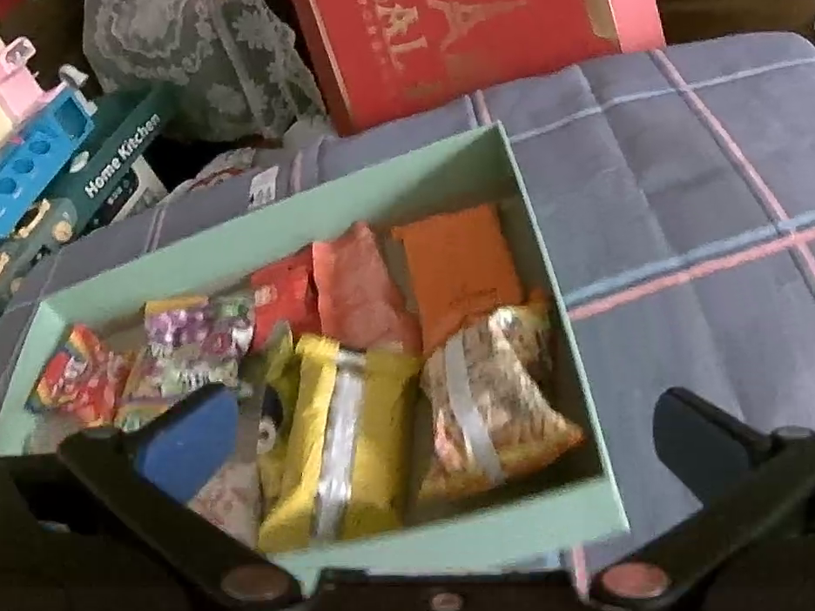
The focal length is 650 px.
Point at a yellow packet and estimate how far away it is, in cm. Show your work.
Location: (347, 441)
Edge pixels: (286, 443), (405, 467)
Apparent span = √((405 - 286)² + (467 - 443)²) = 121 px
Actual span ≈ 5.7 cm
Depth = focal length × actual span / apparent span = 650 × 5.7 / 121 = 30.6 cm
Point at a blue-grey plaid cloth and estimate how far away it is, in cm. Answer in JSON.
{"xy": [749, 240], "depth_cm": 32.7}
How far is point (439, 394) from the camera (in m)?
0.272
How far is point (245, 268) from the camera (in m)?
0.439
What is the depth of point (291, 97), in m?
1.003
